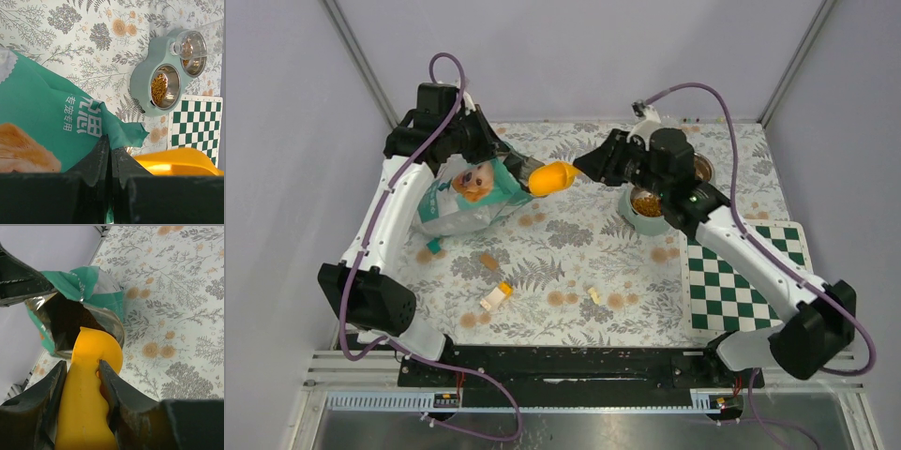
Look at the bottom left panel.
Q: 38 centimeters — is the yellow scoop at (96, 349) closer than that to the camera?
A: yes
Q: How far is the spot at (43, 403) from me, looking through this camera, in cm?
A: 7.1 centimeters
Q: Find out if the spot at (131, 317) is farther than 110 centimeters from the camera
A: no
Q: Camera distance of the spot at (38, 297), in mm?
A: 268 millimeters
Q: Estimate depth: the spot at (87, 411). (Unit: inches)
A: 3.3 inches
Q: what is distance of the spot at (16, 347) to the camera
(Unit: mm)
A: 735 millimeters
